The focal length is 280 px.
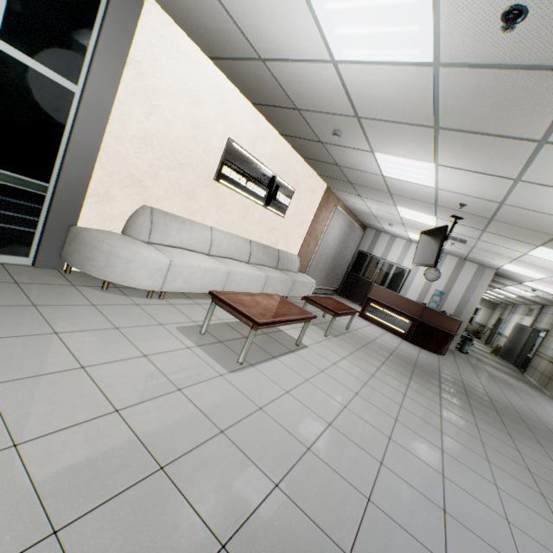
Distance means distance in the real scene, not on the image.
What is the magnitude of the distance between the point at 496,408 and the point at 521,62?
19.0 ft

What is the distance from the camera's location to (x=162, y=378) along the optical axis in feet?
7.42

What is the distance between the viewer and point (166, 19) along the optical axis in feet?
10.7

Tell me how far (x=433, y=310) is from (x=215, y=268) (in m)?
6.68

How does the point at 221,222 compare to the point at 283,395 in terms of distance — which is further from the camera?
the point at 221,222

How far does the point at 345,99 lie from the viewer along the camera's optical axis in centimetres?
344

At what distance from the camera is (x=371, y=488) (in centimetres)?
203

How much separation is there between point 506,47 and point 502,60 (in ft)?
0.40

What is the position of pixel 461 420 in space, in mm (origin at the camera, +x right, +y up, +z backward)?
(2692, -2089, -4016)

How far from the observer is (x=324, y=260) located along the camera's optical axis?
388 inches

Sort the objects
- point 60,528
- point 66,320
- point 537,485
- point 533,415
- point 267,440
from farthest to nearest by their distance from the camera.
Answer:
1. point 533,415
2. point 537,485
3. point 66,320
4. point 267,440
5. point 60,528

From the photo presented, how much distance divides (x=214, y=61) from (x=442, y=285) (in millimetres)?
10668

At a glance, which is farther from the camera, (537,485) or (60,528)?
(537,485)

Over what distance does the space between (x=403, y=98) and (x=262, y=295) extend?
2914mm

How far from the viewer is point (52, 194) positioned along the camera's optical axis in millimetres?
3127

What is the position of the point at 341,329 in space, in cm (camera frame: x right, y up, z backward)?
(151, -123, -641)

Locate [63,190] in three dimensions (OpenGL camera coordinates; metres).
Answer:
(-2.42, 0.98, -3.14)

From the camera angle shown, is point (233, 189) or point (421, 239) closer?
point (233, 189)

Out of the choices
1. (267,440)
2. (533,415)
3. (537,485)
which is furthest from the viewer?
(533,415)

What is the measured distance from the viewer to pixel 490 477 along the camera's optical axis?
2834mm

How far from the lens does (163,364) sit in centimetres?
245

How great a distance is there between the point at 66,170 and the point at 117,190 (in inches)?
23.4

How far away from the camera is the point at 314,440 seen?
2.29 m
